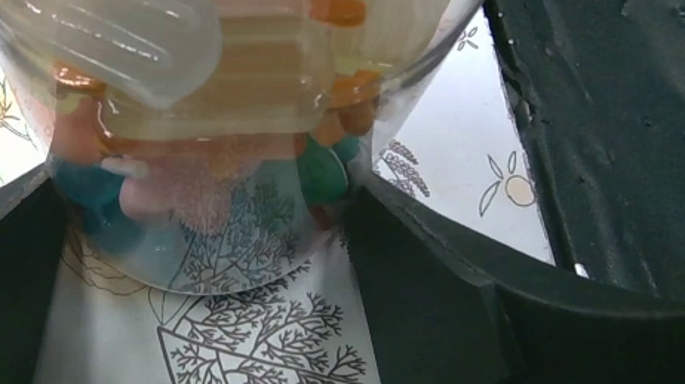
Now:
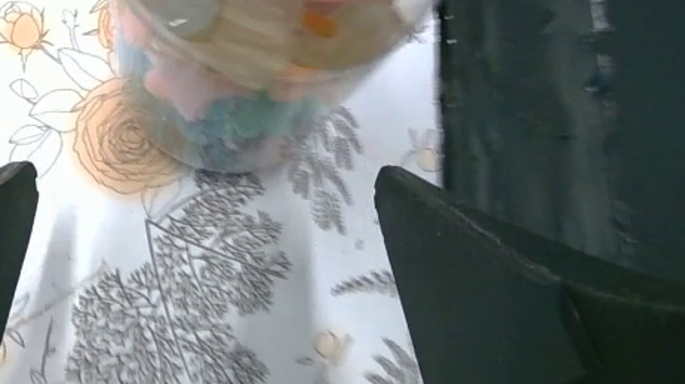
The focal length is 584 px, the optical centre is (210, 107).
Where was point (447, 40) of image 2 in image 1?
[506, 41]
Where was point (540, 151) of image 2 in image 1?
[664, 158]
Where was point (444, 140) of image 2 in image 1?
[530, 162]
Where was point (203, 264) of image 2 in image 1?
[243, 380]
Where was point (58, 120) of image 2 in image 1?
hidden
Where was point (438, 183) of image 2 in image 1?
[540, 219]
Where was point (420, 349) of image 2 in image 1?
on the gripper
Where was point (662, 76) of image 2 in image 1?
out of view
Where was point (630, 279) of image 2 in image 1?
on the gripper
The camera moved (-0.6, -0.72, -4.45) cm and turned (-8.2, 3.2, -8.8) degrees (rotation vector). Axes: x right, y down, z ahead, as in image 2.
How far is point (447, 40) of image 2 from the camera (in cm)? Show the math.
Match in image 1: (506, 41)
Lens distortion: small
With the camera's turn undone = (506, 41) rotated by (8.2, -3.2, 8.8) degrees = (485, 2)
Disparity in x = 485 - 447 = 38 px
Pixels from centre = 485 - 210 = 275 px
Depth = (focal length * move right - pixels from centre * move ahead) / disparity = (584 * (-0.6) - 275 * (-4.45)) / 38 = (-350.4 - (-1223.75)) / 38 = 873.35 / 38 = 23.0 cm
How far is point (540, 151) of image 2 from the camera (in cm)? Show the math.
Match in image 1: (664, 158)
Lens distortion: too large to triangulate
Estimated depth ≈ 21.4 cm
